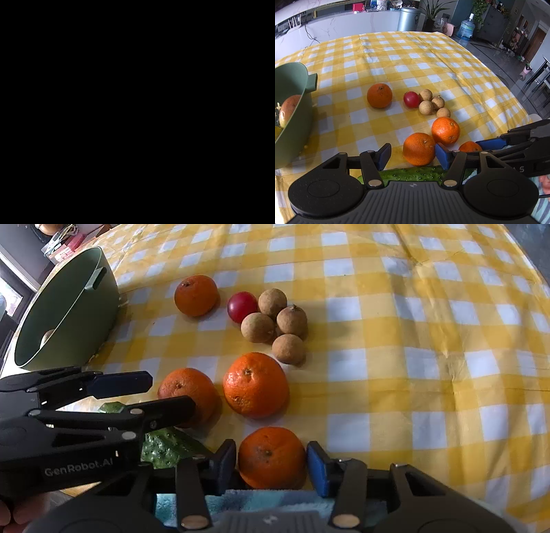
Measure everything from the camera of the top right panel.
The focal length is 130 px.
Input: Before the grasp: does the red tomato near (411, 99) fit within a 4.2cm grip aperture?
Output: Yes
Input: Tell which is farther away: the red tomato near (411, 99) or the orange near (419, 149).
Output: The red tomato
